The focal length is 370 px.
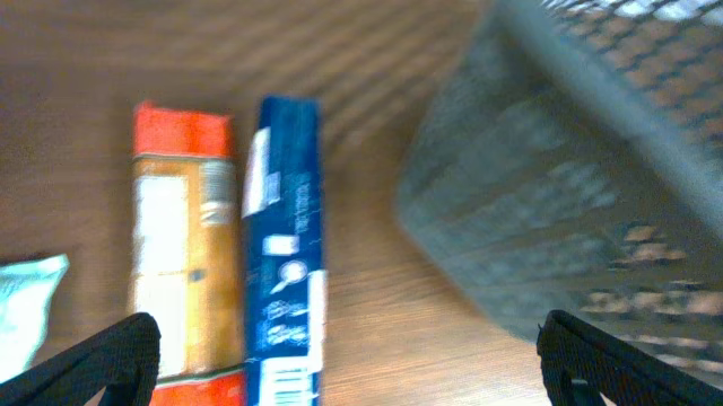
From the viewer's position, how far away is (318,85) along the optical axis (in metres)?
0.43

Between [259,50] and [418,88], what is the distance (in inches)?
7.73

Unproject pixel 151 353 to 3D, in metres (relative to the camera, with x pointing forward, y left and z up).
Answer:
(0.081, 0.047, -0.033)

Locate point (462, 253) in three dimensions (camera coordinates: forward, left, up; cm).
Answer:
(30.2, -8.2, -4.1)

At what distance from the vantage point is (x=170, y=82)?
0.38 meters

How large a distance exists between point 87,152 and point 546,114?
382mm

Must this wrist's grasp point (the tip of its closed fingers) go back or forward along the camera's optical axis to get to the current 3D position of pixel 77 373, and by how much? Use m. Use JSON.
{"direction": "back", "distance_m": 0.033}

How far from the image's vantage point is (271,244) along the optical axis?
284 mm

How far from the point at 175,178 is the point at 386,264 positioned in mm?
212

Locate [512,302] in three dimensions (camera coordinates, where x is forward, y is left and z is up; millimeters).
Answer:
(289, -119, -79)

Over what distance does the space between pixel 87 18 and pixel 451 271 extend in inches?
18.09

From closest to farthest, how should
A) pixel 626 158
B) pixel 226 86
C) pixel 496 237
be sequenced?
pixel 626 158 → pixel 496 237 → pixel 226 86

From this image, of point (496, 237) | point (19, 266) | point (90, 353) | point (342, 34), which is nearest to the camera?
point (90, 353)

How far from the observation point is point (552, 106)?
14.3 cm

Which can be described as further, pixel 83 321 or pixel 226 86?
pixel 226 86

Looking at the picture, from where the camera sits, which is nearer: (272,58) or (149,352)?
(149,352)

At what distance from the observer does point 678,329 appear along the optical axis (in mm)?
170

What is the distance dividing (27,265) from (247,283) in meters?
0.18

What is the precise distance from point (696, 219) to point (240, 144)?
0.36 meters

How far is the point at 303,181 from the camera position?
308 mm

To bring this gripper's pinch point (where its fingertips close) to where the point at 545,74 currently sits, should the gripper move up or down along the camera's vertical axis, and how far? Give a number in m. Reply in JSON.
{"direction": "up", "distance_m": 0.083}

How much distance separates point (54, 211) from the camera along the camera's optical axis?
31.6 centimetres

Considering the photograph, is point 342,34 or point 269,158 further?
point 342,34

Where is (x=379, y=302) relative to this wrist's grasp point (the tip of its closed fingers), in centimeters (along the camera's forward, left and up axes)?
(26.4, -1.7, -6.3)

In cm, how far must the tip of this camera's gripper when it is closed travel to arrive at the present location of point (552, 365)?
4.6

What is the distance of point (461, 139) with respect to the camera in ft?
0.72

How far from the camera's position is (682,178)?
0.12m
